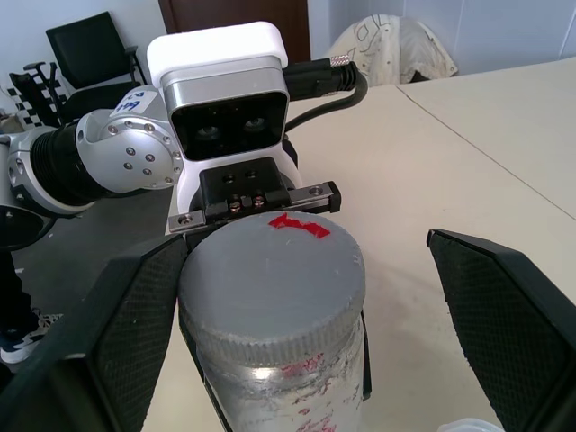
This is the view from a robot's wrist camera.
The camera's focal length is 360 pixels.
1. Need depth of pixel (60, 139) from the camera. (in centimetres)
Approximately 23.0 cm.
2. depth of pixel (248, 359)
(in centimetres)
It's 7.6 cm away.
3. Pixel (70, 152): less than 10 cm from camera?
nope
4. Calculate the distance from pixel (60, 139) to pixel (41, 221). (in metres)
Approximately 0.078 m.
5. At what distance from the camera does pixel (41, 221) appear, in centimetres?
About 27.0 cm from the camera.
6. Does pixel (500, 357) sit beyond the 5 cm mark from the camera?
yep
